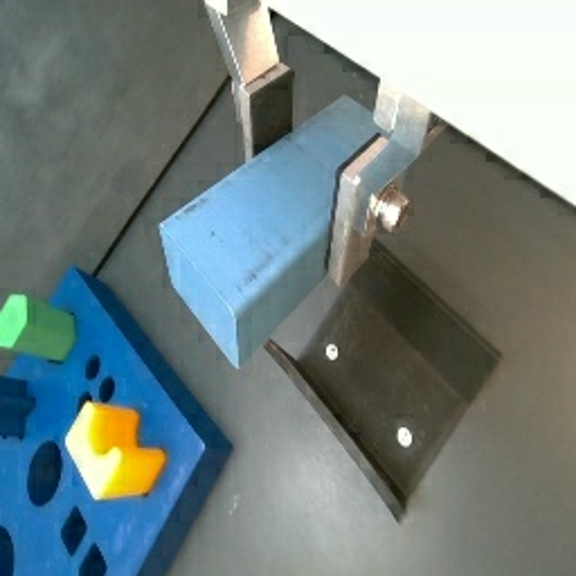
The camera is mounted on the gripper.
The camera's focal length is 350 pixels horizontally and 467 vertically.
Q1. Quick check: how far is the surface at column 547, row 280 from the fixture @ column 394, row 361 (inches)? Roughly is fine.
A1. 5 in

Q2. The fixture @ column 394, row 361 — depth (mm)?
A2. Looks like 286 mm.

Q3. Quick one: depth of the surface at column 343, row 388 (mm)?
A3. Its depth is about 295 mm.

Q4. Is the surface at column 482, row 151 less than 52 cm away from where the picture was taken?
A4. yes

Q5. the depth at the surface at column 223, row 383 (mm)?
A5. I'd estimate 341 mm.

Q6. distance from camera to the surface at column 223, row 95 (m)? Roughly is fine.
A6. 0.43 m from the camera.

